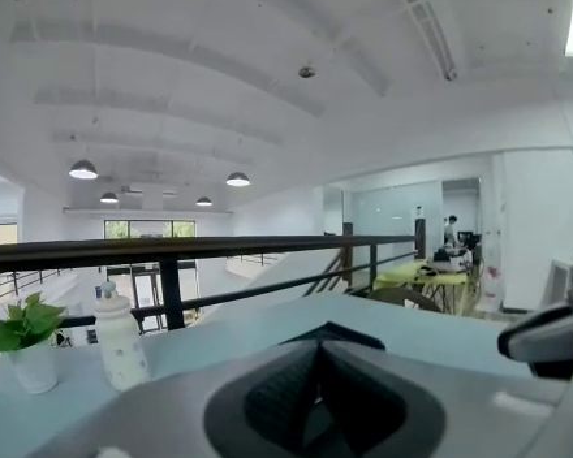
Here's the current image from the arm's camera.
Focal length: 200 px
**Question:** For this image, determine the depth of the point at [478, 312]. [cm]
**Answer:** It's roughly 173.4 cm from the lens.

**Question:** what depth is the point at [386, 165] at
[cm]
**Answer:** Approximately 298.0 cm.

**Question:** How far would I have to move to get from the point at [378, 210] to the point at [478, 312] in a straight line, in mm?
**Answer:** Around 3658 mm, point to point.

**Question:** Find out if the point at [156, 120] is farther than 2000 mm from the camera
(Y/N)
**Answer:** Y

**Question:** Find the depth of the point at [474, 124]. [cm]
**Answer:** I'd say 185.4 cm.

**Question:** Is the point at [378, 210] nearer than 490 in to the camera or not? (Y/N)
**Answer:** Y

